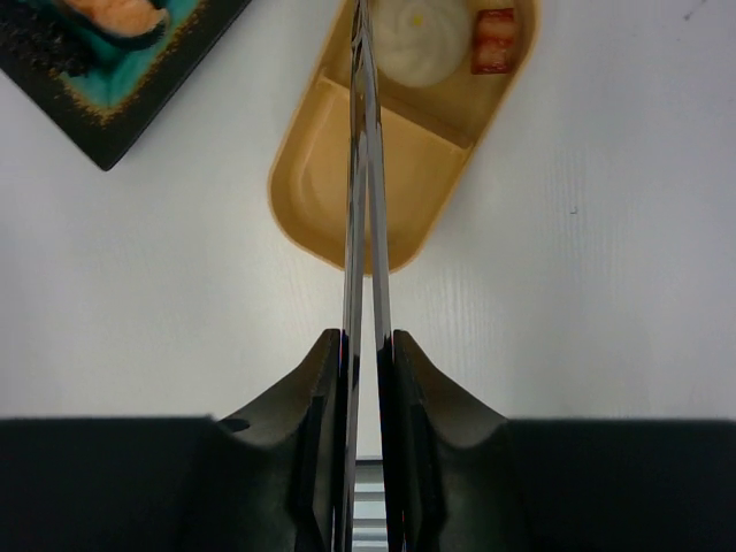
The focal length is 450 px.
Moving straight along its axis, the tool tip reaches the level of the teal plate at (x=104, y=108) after 7.8 inches.
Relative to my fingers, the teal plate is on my left.
